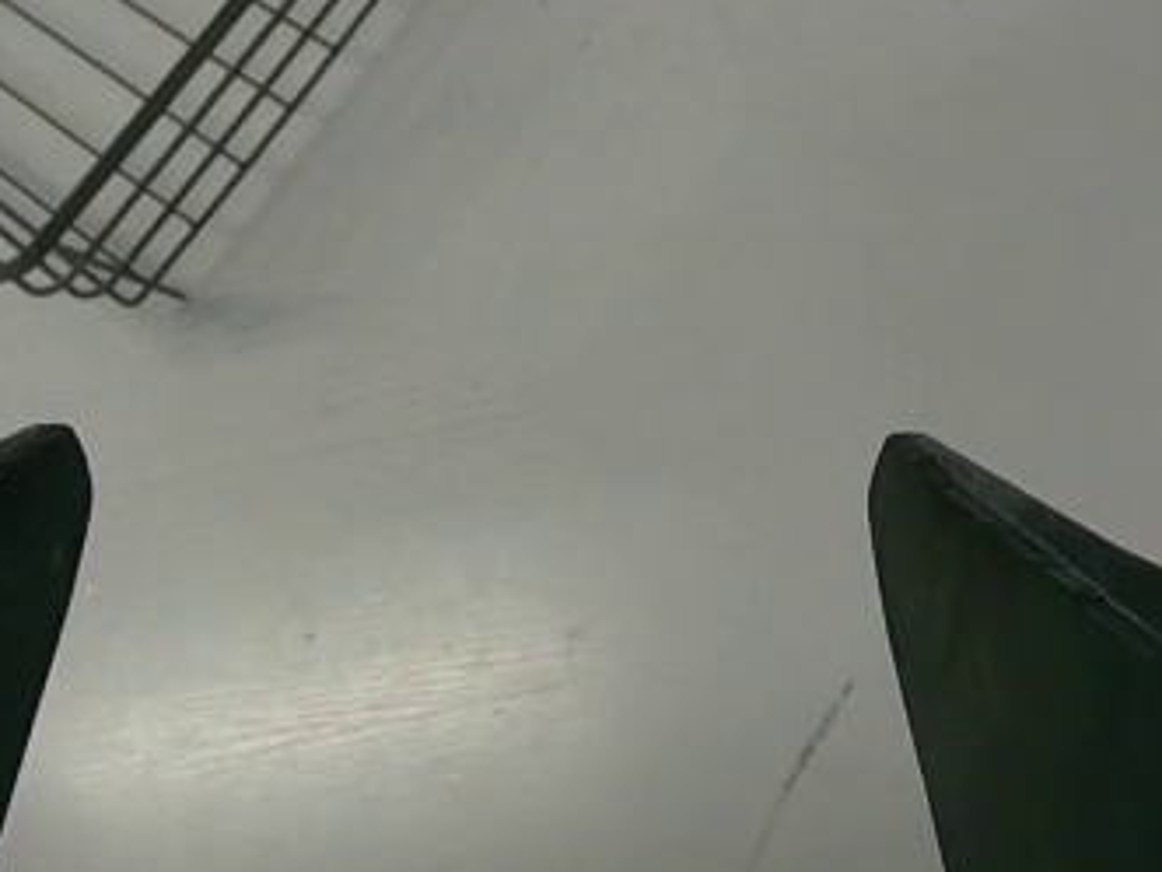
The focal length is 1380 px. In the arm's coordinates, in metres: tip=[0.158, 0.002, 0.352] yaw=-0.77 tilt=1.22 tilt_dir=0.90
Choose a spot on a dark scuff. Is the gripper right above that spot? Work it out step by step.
Dark scuff: pixel (806, 751)
Spot straight below the gripper: (785, 670)
Gap right in the image ≈ 0.005 m
Gap up in the image ≈ -0.026 m
Image right, in the arm's axes = (cos(yaw), sin(yaw)) = (cos(-0.77), sin(-0.77)) = (0.718, -0.696)
Image up, in the arm's axes = (-sin(yaw), cos(yaw)) = (0.696, 0.718)
Move = gap right * image right + gap up * image up = 0.005 * (0.718, -0.696) + (-0.026) * (0.696, 0.718) = (-0.015, -0.022) m
New position = tip + move = (0.158, 0.002) + (-0.015, -0.022) = (0.143, -0.020) m
Distance to move = sqrt((-0.015)^2 + (-0.022)^2) = 0.027 m
Lined up (within 0.02 m)? 0.027 >= 0.02, so no
